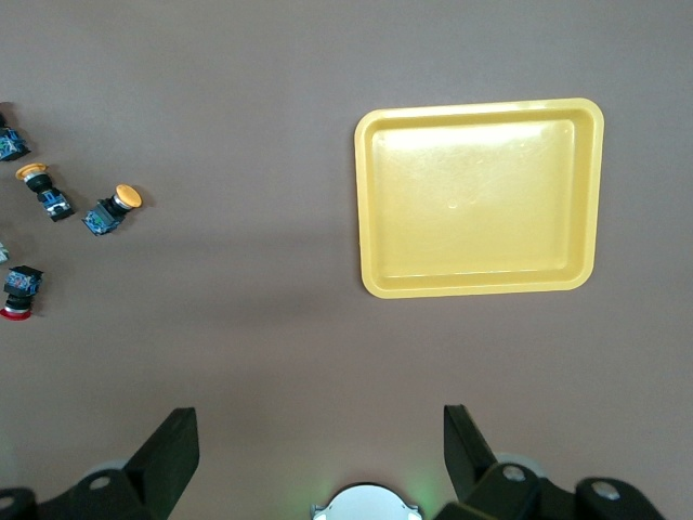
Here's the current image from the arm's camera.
estimated depth of the yellow tray - 0.603 meters.
the yellow tray physical width - 0.329 meters.
